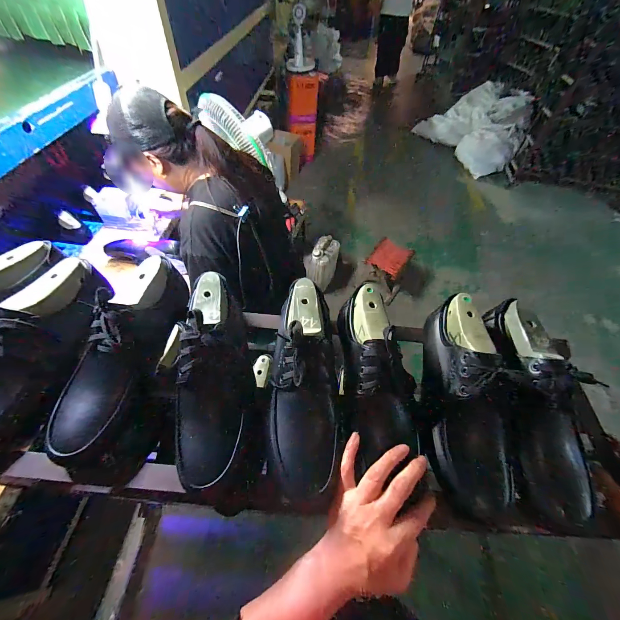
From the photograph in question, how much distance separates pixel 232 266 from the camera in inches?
29.03

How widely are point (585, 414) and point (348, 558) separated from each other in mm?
314

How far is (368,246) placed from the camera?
230.8cm

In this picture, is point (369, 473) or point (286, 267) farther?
point (286, 267)

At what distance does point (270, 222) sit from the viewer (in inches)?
32.25

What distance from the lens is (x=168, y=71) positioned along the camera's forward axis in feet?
3.306

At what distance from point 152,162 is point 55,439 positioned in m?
0.599

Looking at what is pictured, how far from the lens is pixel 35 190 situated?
1.194m

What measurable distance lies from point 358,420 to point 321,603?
0.177 meters

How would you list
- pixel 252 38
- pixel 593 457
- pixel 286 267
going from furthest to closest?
pixel 252 38
pixel 286 267
pixel 593 457

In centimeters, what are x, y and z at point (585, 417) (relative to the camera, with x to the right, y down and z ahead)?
(32.2, 12.6, 34.1)

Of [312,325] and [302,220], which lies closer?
[312,325]

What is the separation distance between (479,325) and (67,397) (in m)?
0.510

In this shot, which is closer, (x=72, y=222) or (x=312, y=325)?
(x=312, y=325)

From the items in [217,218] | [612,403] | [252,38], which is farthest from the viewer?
[252,38]

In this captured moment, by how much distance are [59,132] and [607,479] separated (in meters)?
1.387

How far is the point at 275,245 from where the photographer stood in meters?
0.852

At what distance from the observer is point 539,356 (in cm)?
35.1

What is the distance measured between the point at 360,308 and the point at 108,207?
1075 mm

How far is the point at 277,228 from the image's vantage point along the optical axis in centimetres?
85.2

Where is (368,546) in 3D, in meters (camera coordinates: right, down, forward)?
(0.055, 0.225, 0.277)

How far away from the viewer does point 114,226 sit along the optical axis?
1081 mm

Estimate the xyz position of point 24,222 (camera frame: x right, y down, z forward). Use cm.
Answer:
(-116.1, -35.4, 118.1)
